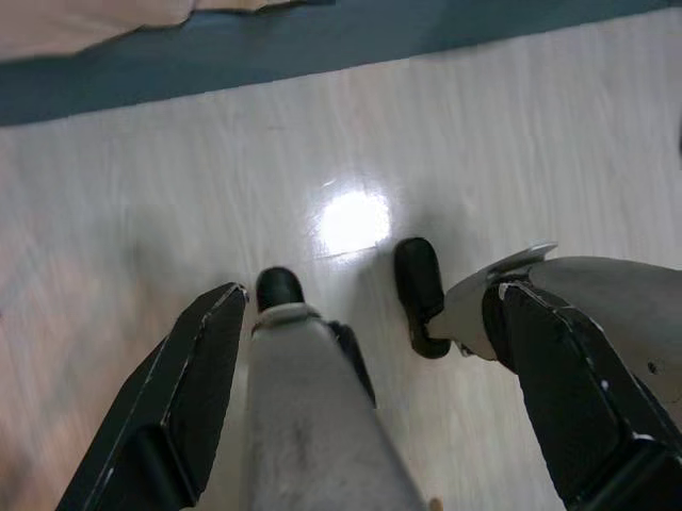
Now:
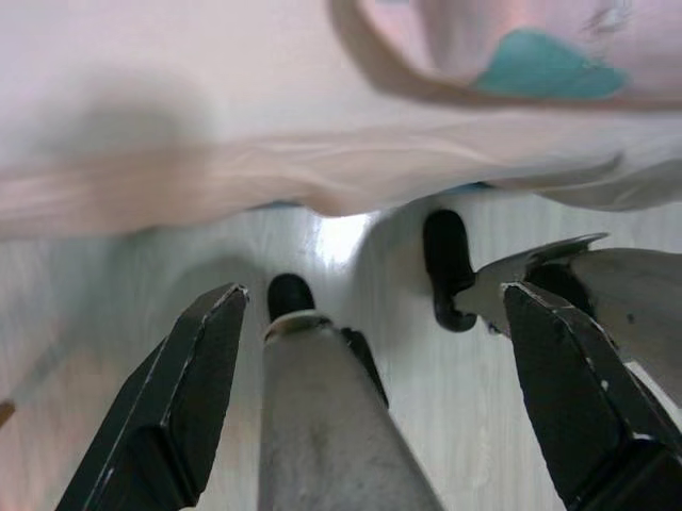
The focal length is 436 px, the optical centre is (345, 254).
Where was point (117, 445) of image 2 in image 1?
on the gripper
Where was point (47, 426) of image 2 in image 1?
[51, 327]
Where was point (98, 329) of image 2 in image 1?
[92, 224]
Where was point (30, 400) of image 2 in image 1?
[32, 302]
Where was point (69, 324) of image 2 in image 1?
[64, 221]
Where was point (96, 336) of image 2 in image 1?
[91, 232]
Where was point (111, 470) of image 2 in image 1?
on the gripper
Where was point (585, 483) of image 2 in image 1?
on the gripper
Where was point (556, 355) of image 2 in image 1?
on the gripper
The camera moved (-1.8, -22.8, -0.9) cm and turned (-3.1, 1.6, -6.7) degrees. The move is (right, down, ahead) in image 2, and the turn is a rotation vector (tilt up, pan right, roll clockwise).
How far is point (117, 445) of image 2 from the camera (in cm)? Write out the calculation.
In image 1: it moves with the camera, so can't triangulate
Depth ≈ 6.3 cm
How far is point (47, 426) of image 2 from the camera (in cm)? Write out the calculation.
In image 1: (51, 327)
Lens distortion: small
Corrected for the turn = (51, 327) rotated by (3.1, -1.6, 6.7) degrees = (29, 268)
Disparity in y = 268 - 426 = -158 px
Pixels from centre = 268 - 254 = 14 px
Depth = (focal length × move down - pixels from centre × move ahead) / disparity = (436 × (-22.8) - 14 × (-0.9)) / (-158) = (-9940.8 - (-12.6)) / (-158) = -9928.2 / (-158) = 62.8 cm
